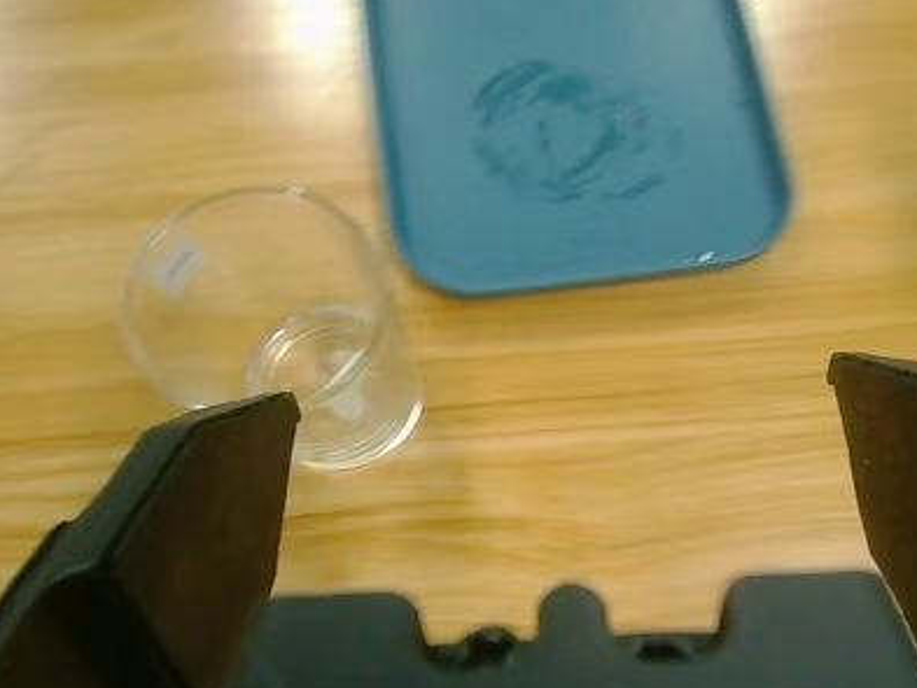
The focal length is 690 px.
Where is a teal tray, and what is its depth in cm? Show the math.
Position in the image: (572, 50)
Opposite edges: (372, 80), (750, 38)
Span in pixels = √((750 − 372)² + (80 − 38)²) = 380 px
True span ≈ 17.1 cm
Distance = focal length × true span ÷ span in pixels = 690 × 17.1 ÷ 380 = 31.1 cm
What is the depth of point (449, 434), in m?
0.27
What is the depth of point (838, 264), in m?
0.29
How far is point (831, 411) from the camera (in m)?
0.28
